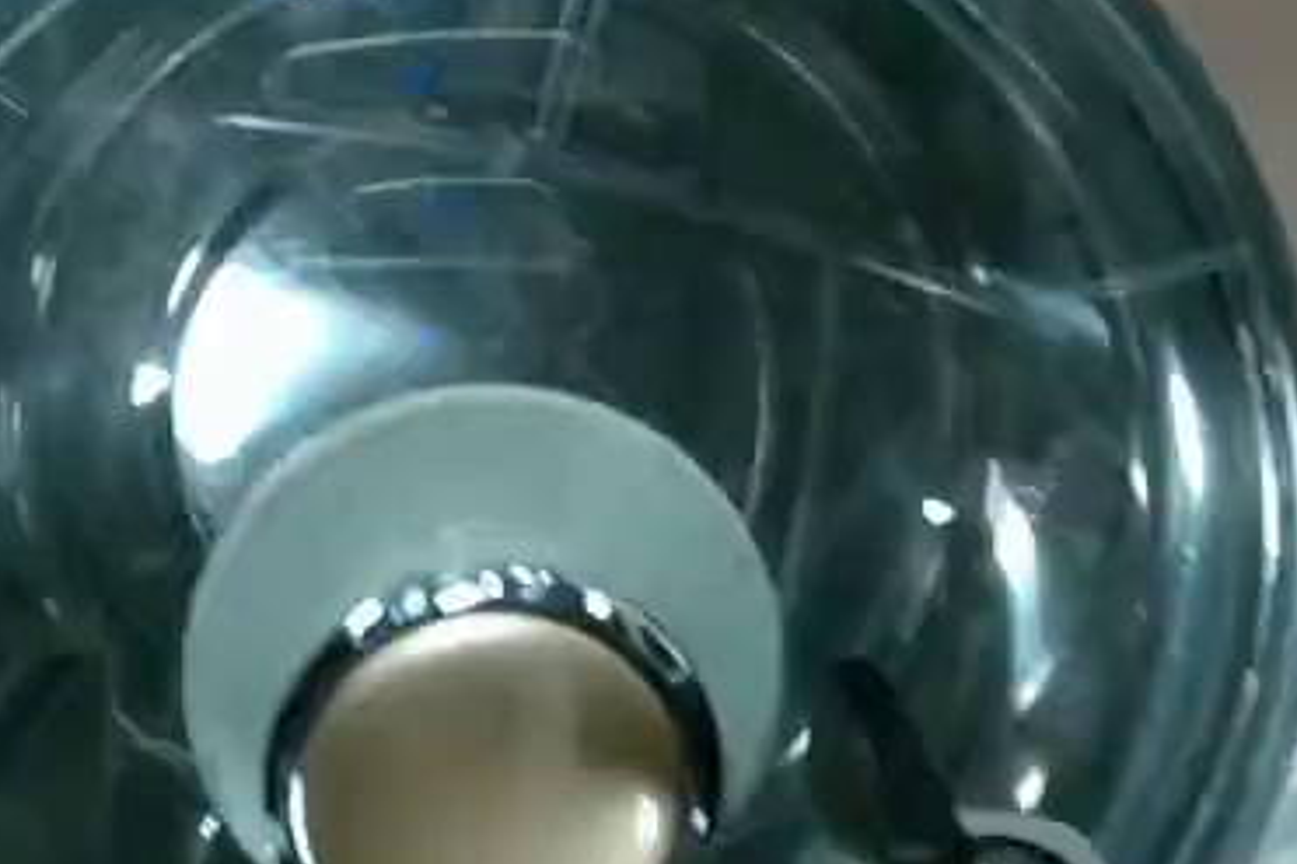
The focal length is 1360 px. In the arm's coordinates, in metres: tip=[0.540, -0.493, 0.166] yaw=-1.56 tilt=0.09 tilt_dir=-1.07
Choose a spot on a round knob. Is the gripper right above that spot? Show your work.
Round knob: at (487, 802)
Going straight down, the gripper lands at: (465, 693)
Gap right in the image ≈ 0.001 m
Gap up in the image ≈ 0.003 m
Image right, in the arm's axes = (cos(yaw), sin(yaw)) = (cos(-1.56), sin(-1.56)) = (0.011, -1.000)
Image up, in the arm's axes = (-sin(yaw), cos(yaw)) = (1.000, 0.011)
Move = gap right × image right + gap up × image up = 0.001 × (0.011, -1.000) + 0.003 × (1.000, 0.011) = (0.003, -0.001) m
Goal = tip + move = (0.540, -0.493) + (0.003, -0.001) = (0.543, -0.494) m
Length of the move = √(0.003² + (-0.001)²) = 0.003 m
Lined up (within 0.02 m)? 0.003 < 0.02, so yes
